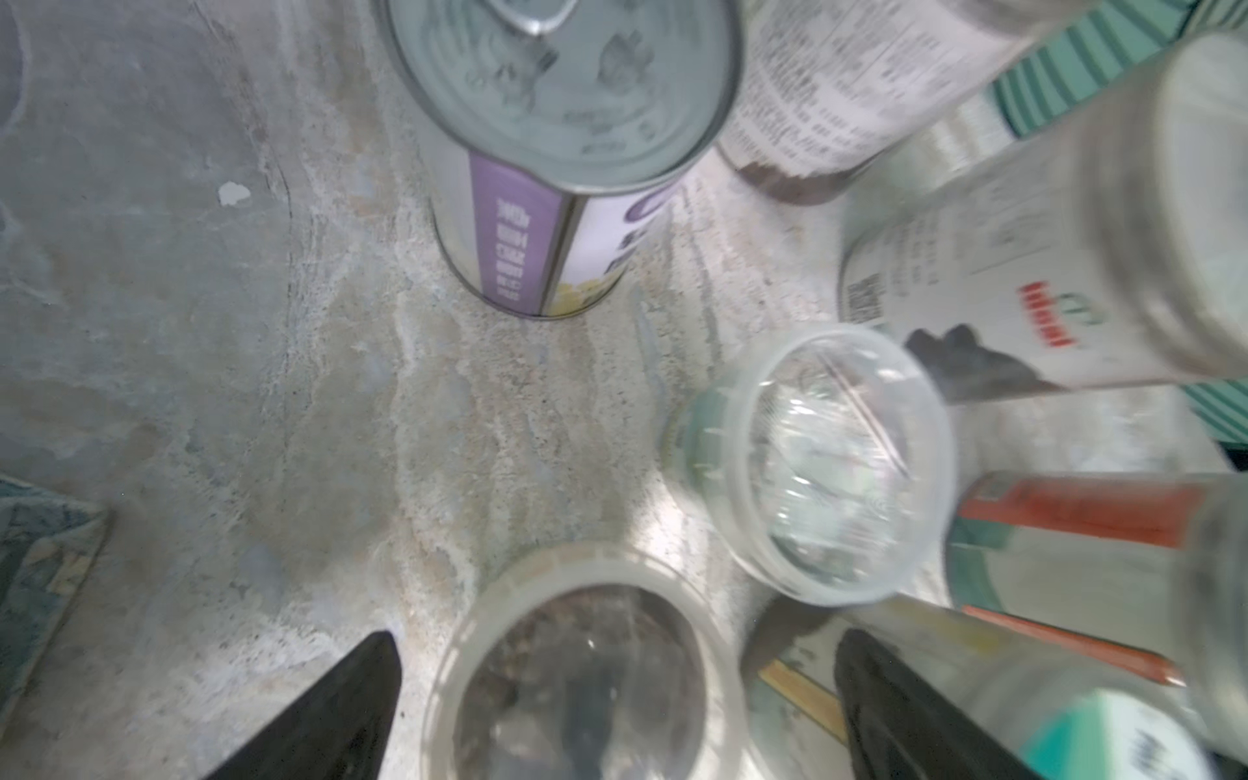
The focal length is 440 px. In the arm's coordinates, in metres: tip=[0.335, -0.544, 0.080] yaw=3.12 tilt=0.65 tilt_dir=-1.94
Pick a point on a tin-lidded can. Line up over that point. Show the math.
Tin-lidded can: at (560, 156)
Where the gripper would land: (572, 576)
Gap right in the picture ≈ -0.017 m
Gap up in the picture ≈ 0.090 m
Picture right, in the arm's axes = (cos(yaw), sin(yaw)) = (cos(3.12), sin(3.12)) = (-1.000, 0.022)
Picture up, in the arm's axes = (-sin(yaw), cos(yaw)) = (-0.022, -1.000)
Move = gap right × picture right + gap up × picture up = -0.017 × (-1.000, 0.022) + 0.090 × (-0.022, -1.000) = (0.015, -0.090) m
Target = tip + move = (0.335, -0.544) + (0.015, -0.090) = (0.350, -0.634) m
Length of the move = √(0.015² + (-0.090)²) = 0.091 m
Lined up before the move (within 0.02 m)? 0.091 ≥ 0.02, so no
